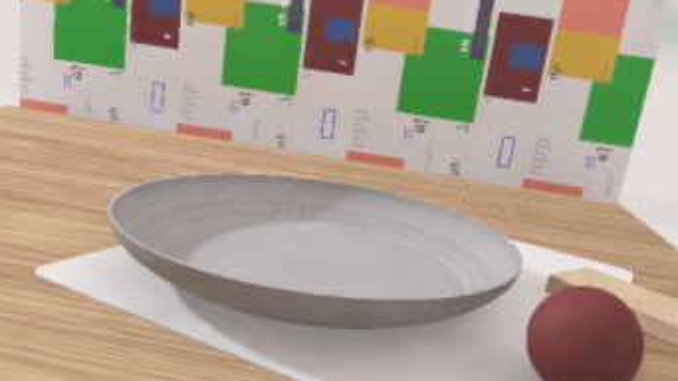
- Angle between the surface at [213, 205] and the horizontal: 36°
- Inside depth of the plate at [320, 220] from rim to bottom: 3 centimeters
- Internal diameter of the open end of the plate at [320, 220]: 26 centimeters
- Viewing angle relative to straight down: 78°
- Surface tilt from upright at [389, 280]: 90°
